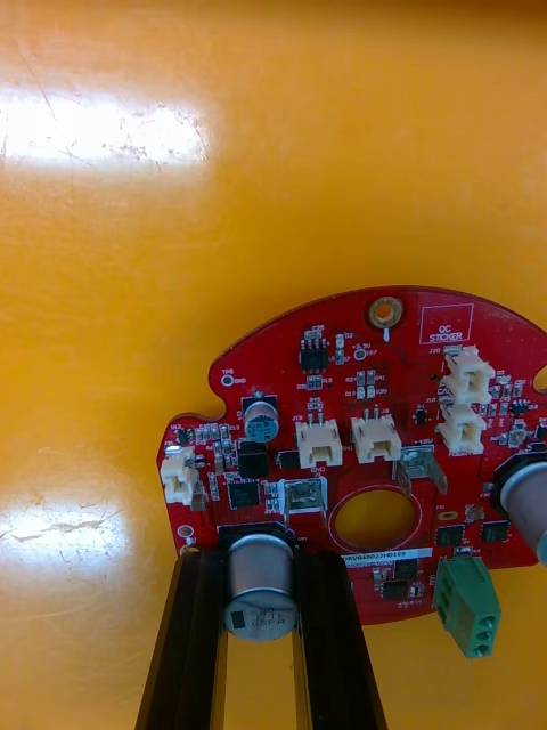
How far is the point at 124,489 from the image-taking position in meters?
0.106

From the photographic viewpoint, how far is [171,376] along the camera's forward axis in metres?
0.098

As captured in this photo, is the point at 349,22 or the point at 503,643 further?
the point at 503,643

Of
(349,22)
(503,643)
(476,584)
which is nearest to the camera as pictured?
(349,22)

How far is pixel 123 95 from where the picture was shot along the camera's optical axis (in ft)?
0.271

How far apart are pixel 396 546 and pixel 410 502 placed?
13 millimetres

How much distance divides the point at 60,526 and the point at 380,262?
0.096m

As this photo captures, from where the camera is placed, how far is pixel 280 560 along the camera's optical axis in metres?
0.096

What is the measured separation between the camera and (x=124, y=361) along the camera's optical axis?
9.7cm

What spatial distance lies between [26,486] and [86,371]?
0.033 meters

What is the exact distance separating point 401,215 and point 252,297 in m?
0.035

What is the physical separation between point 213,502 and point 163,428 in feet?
0.065

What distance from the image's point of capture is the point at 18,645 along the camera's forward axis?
0.385 feet

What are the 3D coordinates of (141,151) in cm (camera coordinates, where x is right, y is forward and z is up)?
(-2.3, 8.5, 3.9)

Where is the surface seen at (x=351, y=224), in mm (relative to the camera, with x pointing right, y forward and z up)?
(18, 91, 26)

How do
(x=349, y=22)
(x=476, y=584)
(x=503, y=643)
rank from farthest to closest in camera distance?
(x=503, y=643)
(x=476, y=584)
(x=349, y=22)

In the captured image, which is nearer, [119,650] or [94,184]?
[94,184]

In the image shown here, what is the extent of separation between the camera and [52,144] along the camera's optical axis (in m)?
0.084

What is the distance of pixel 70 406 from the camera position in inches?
3.91

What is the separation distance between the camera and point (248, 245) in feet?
0.300

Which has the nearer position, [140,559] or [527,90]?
[527,90]

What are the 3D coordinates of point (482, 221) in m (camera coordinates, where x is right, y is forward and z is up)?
(0.046, 0.092, 0.027)

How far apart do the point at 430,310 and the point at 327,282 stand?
0.85 inches
